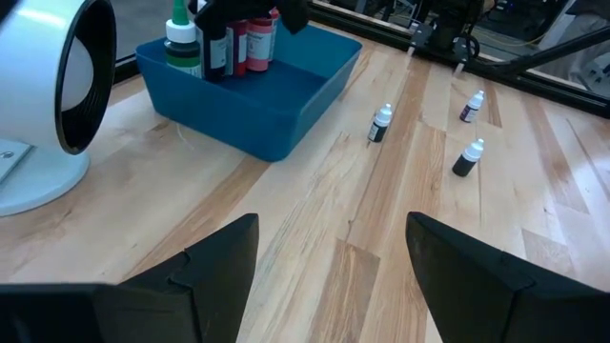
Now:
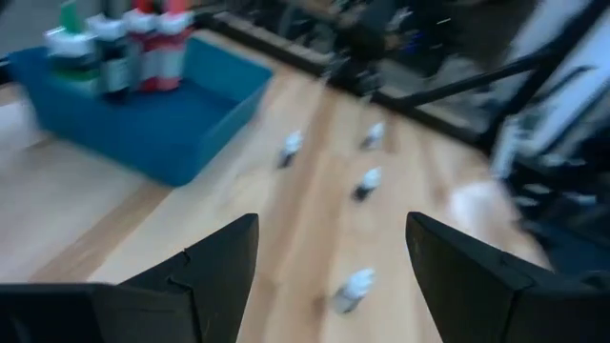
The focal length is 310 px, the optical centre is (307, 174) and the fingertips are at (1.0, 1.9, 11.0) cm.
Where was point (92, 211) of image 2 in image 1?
[202, 186]
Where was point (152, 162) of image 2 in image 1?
[251, 139]
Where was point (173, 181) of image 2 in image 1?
[270, 157]
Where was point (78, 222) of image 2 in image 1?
[192, 195]
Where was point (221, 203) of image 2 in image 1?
[316, 178]
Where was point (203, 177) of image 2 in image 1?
[297, 153]
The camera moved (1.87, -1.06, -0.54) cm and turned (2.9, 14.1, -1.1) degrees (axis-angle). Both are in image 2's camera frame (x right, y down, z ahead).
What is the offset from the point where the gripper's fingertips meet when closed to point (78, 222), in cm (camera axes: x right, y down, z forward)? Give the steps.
Same point in image 1: (192, 195)
Lens distortion: small, but the shift is too small to rely on once the turn is undone
Estimated depth: about 24.6 cm
Right of the camera: about -18.4 cm
Down from the camera: about 3.8 cm
Offset = (right, down, depth) - fingertips = (-18.4, 3.8, 24.6) - (1.0, 1.9, 11.0) = (-19.4, 1.9, 13.6) cm
Between the fingers? no
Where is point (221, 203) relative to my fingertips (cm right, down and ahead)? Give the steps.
Same point in image 1: (316, 178)
Lens distortion: small
Without the rotation = (316, 178) rotated by (-2.9, -14.1, 1.1) degrees = (238, 194)
Disparity in x = 238 - 221 = 17 px
Pixels from centre = 238 - 307 = -69 px
Depth = (focal length * move right - pixels from centre * move ahead) / disparity = (310 * 1.87 - (-69) * (-0.54)) / 17 = (579.7 - 37.26) / 17 = 542.44 / 17 = 31.9 cm
Right of the camera = (x - centre x) * depth / focal length = (221 - 307) * 31.9 / 310 = -8.8 cm
Down from the camera = (y - centre y) * depth / focal length = (203 - 174) * 31.9 / 310 = 3.0 cm
Offset = (right, down, depth) - fingertips = (-8.8, 3.0, 31.9) - (1.0, 1.9, 11.0) = (-9.8, 1.1, 20.9) cm
Between the fingers? no
